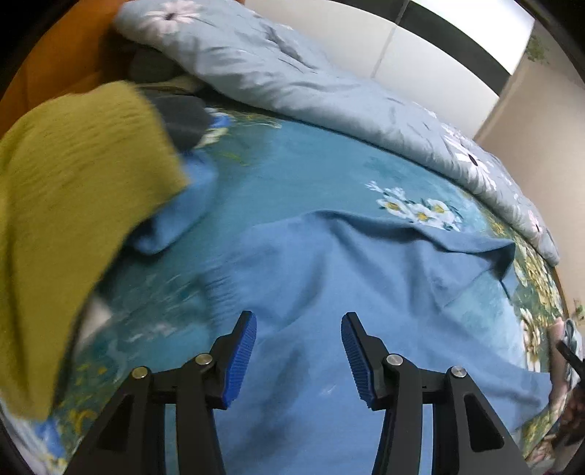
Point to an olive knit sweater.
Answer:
(65, 219)

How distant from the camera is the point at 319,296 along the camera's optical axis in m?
0.21

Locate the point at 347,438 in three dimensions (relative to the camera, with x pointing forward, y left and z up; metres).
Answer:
(0.141, -0.044, -0.155)

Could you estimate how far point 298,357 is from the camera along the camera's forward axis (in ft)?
0.58

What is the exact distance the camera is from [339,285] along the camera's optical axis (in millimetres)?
228

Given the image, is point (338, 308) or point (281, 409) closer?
point (281, 409)

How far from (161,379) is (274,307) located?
13.6cm

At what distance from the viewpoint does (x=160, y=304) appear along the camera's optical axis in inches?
6.60

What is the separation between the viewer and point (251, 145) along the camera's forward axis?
0.33 metres

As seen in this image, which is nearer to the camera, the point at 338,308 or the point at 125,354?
the point at 125,354

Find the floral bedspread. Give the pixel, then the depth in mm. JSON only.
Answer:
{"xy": [292, 171], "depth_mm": 317}

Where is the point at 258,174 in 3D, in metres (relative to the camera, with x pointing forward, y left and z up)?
(0.295, 0.052, 0.113)

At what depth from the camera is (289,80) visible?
384mm

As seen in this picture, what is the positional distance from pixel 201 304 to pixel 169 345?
47mm

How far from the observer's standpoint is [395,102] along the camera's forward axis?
1.826 feet

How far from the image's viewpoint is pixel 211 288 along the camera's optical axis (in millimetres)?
190

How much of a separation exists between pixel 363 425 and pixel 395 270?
18.4 centimetres

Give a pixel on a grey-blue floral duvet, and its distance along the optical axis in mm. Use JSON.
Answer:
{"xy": [311, 84], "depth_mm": 412}

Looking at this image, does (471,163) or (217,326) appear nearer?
(217,326)

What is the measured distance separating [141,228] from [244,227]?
110mm
